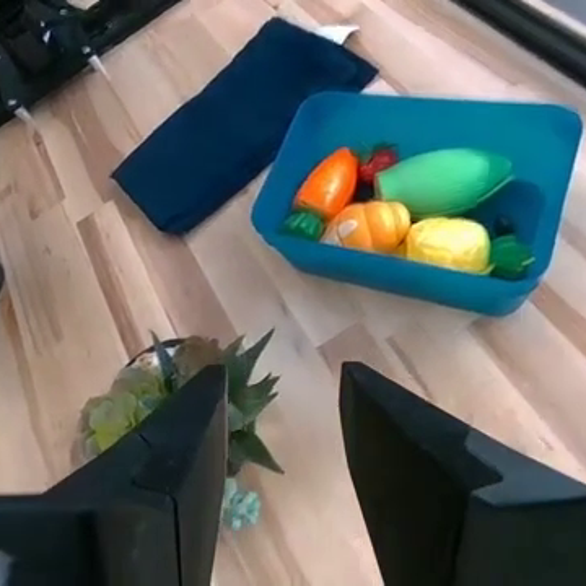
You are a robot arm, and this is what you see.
1. Which direction, right or left, is a sideways-moving arm going if it passes over the carrot before the lemon?
right
2. After a quarter turn to the left, which edge would the lemon be closer to, the top or bottom?
top
3. If the arm jogs its gripper a bit to the right in the camera image, does that move it toward or away from the carrot?
toward
